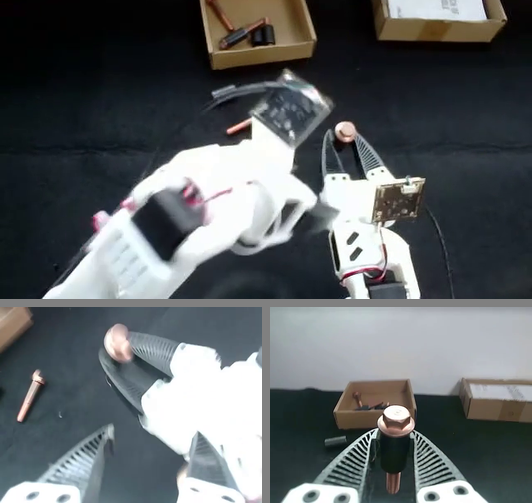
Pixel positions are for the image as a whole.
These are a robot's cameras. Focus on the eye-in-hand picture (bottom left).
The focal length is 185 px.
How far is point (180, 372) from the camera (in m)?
0.147
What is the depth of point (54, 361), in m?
0.306
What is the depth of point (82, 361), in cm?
31.3
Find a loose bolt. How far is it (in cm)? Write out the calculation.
Position in the image: (30, 394)
Endpoints: (22, 421), (40, 374)
Size in pixels = √((40 - 22)² + (421 - 374)²) = 50 px
True size ≈ 7.8 cm
Distance = focal length · true size / size in pixels = 185 · 7.8 / 50 = 28.9 cm
